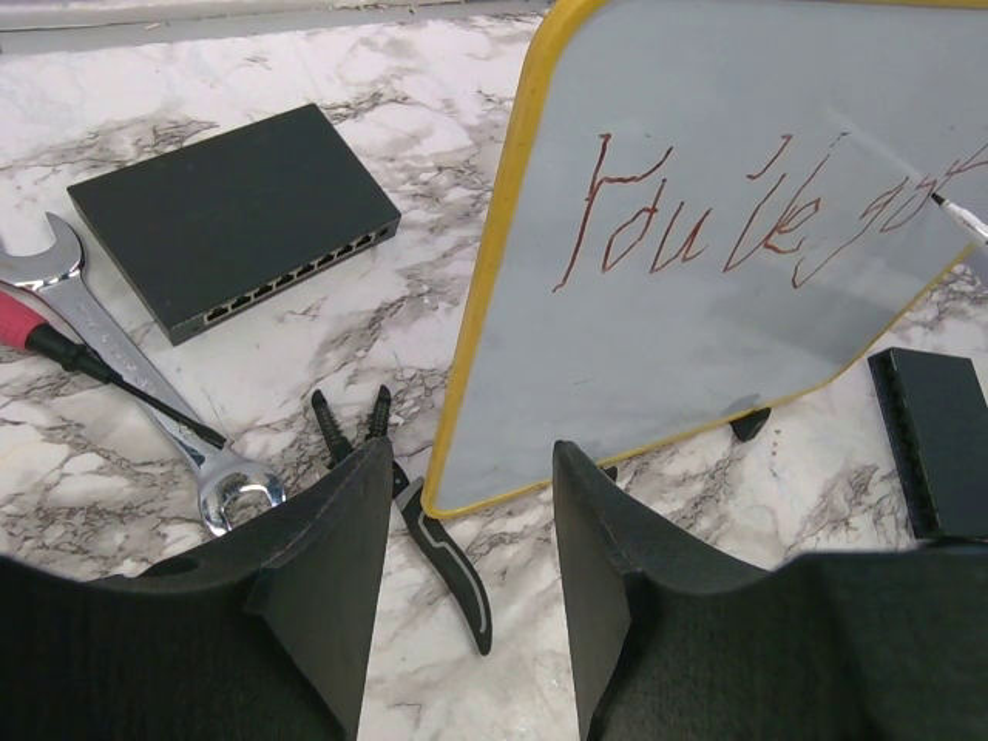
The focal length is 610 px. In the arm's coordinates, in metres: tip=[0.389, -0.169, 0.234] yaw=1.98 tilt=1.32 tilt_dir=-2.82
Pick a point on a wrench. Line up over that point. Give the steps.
Wrench: pixel (50, 274)
Going straight down, the gripper lands at: (361, 566)
Gap right in the picture ≈ -0.183 m
Gap up in the picture ≈ 0.143 m
Picture right, in the arm's axes = (cos(yaw), sin(yaw)) = (cos(1.98), sin(1.98)) = (-0.398, 0.917)
Picture up, in the arm's axes = (-sin(yaw), cos(yaw)) = (-0.917, -0.398)
Move = gap right × picture right + gap up × picture up = -0.183 × (-0.398, 0.917) + 0.143 × (-0.917, -0.398) = (-0.058, -0.225) m
Goal = tip + move = (0.389, -0.169) + (-0.058, -0.225) = (0.331, -0.394) m
Length of the move = √((-0.058)² + (-0.225)²) = 0.232 m
Lined up before the move (within 0.02 m)? 0.232 ≥ 0.02, so no
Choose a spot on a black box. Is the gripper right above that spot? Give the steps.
Black box: pixel (213, 224)
Going straight down, the gripper lands at: (361, 566)
Gap right in the picture ≈ -0.106 m
Gap up in the picture ≈ 0.182 m
Picture right, in the arm's axes = (cos(yaw), sin(yaw)) = (cos(1.98), sin(1.98)) = (-0.398, 0.917)
Picture up, in the arm's axes = (-sin(yaw), cos(yaw)) = (-0.917, -0.398)
Move = gap right × picture right + gap up × picture up = -0.106 × (-0.398, 0.917) + 0.182 × (-0.917, -0.398) = (-0.125, -0.170) m
Goal = tip + move = (0.389, -0.169) + (-0.125, -0.170) = (0.264, -0.339) m
Length of the move = √((-0.125)² + (-0.170)²) = 0.211 m
Lined up (within 0.02 m)? 0.211 ≥ 0.02, so no
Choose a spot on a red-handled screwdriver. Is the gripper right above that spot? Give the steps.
Red-handled screwdriver: pixel (25, 331)
Going straight down, the gripper lands at: (361, 566)
Gap right in the picture ≈ -0.181 m
Gap up in the picture ≈ 0.103 m
Picture right, in the arm's axes = (cos(yaw), sin(yaw)) = (cos(1.98), sin(1.98)) = (-0.398, 0.917)
Picture up, in the arm's axes = (-sin(yaw), cos(yaw)) = (-0.917, -0.398)
Move = gap right × picture right + gap up × picture up = -0.181 × (-0.398, 0.917) + 0.103 × (-0.917, -0.398) = (-0.022, -0.207) m
Goal = tip + move = (0.389, -0.169) + (-0.022, -0.207) = (0.367, -0.376) m
Length of the move = √((-0.022)² + (-0.207)²) = 0.208 m
Lined up (within 0.02 m)? 0.208 ≥ 0.02, so no
